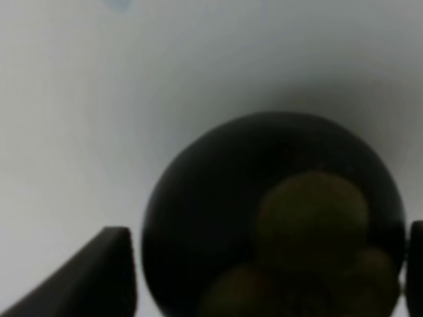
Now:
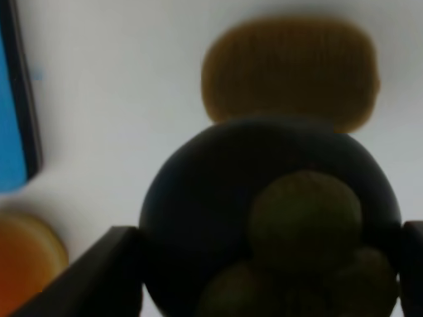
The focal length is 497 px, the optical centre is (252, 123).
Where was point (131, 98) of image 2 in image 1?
out of view
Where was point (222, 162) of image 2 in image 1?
moved
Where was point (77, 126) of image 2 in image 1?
out of view
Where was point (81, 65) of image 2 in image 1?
out of view
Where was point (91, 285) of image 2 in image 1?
on the gripper
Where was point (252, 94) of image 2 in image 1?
out of view
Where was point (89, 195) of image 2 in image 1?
out of view
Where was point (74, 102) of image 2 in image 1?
out of view
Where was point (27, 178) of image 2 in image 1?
out of view
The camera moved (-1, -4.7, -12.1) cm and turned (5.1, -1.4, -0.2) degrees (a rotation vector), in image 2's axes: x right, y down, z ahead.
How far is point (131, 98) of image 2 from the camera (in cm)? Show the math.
Match in image 1: out of view, so can't triangulate
Depth: about 25.7 cm
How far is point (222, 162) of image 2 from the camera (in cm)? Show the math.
Match in image 1: it moved, so can't triangulate
Depth: about 10.8 cm
